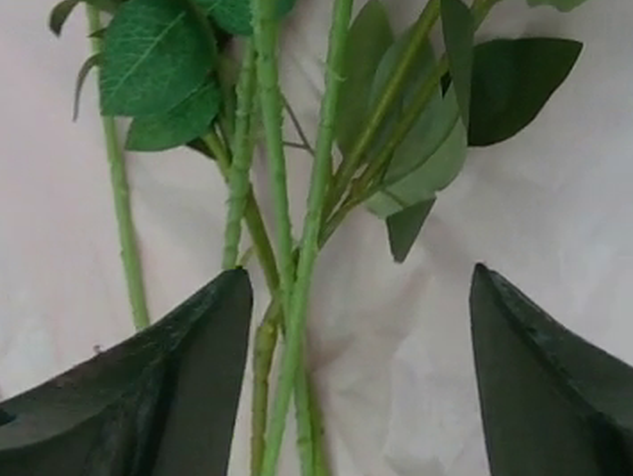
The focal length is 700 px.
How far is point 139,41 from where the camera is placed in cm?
20.3

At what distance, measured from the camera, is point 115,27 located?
0.667 ft

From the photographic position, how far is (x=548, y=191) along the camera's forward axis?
20.0 centimetres

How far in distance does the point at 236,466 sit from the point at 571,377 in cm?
22.0

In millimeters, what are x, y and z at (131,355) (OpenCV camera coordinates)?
(-25, 16, 100)

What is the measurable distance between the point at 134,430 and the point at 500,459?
0.223 ft

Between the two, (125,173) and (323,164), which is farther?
(125,173)

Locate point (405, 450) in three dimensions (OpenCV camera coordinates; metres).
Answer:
(0.031, 0.073, 0.243)

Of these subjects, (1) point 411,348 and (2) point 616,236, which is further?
(1) point 411,348

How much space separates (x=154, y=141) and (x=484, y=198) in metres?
0.103

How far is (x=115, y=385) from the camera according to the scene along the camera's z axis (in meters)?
0.089

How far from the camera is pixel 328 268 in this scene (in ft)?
0.794

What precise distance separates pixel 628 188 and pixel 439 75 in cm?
6.2

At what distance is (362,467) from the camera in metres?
0.254

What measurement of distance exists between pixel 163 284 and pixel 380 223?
0.099 m

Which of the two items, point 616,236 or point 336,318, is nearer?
point 616,236

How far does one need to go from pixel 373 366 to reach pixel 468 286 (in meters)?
0.046

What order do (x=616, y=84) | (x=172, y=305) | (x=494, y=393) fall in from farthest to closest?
(x=172, y=305), (x=616, y=84), (x=494, y=393)

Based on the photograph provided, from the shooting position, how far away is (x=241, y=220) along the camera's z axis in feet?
0.777

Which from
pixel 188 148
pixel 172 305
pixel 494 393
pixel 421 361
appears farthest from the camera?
pixel 172 305

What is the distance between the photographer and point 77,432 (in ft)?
0.236

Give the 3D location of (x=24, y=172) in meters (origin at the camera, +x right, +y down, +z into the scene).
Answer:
(-0.121, -0.028, 0.300)

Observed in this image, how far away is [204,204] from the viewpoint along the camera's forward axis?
262mm
